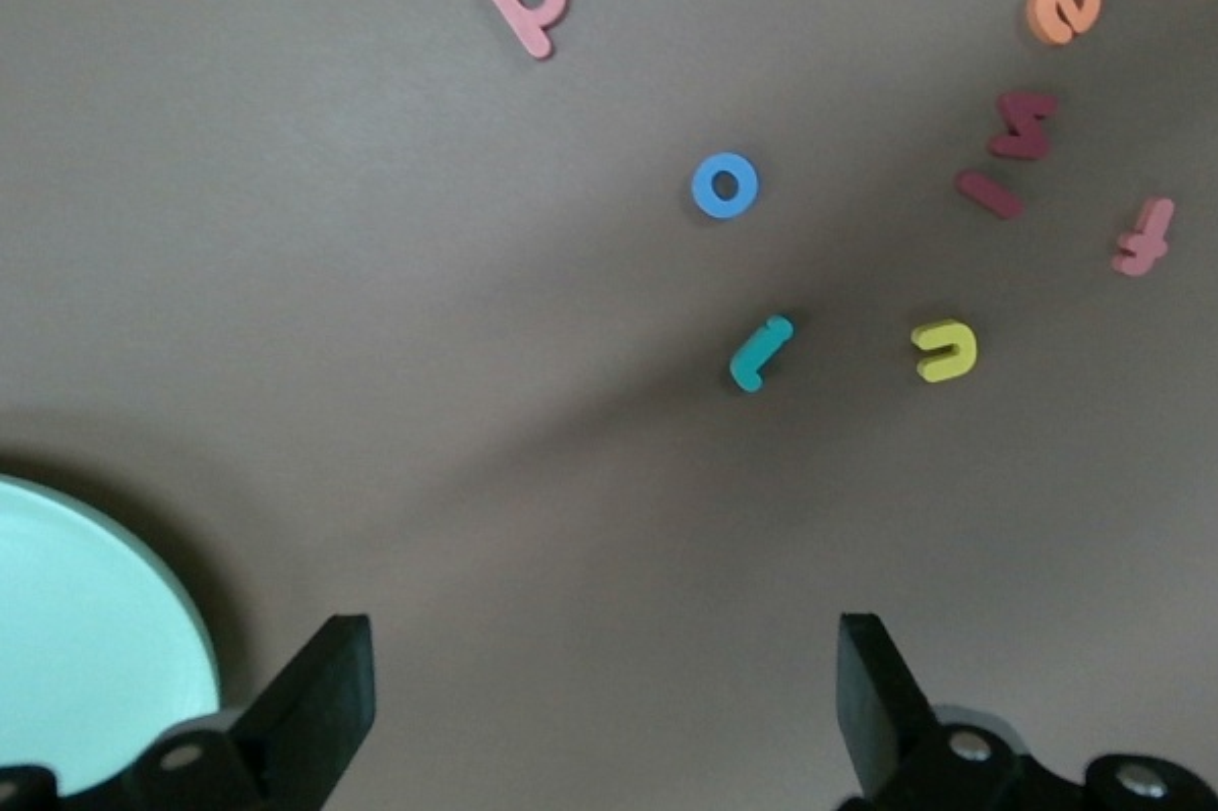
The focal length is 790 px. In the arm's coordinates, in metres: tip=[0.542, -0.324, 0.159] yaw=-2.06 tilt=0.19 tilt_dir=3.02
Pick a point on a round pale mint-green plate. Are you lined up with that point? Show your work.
Round pale mint-green plate: at (106, 649)
Where the gripper would land: (602, 378)
Gap right in the image ≈ -0.211 m
Gap up in the image ≈ -0.106 m
Image right, in the arm's axes = (cos(yaw), sin(yaw)) = (cos(-2.06), sin(-2.06)) = (-0.470, -0.883)
Image up, in the arm's axes = (-sin(yaw), cos(yaw)) = (0.883, -0.470)
Move = gap right · image right + gap up · image up = -0.211 · (-0.470, -0.883) + (-0.106) · (0.883, -0.470) = (0.006, 0.236) m
Goal = tip + move = (0.542, -0.324) + (0.006, 0.236) = (0.548, -0.088) m
Distance to move = √(0.006² + 0.236²) = 0.236 m
Lined up (within 0.02 m)? 0.236 ≥ 0.02, so no
